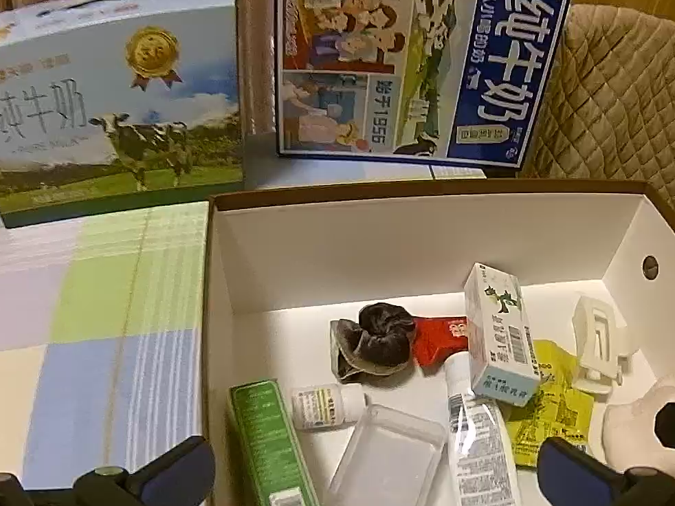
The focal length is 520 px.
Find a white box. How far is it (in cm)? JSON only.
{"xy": [499, 339], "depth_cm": 33.0}
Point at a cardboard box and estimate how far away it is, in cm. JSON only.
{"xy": [102, 100], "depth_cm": 37.1}
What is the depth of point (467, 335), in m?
0.363
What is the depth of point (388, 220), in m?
0.352
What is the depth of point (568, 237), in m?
0.403
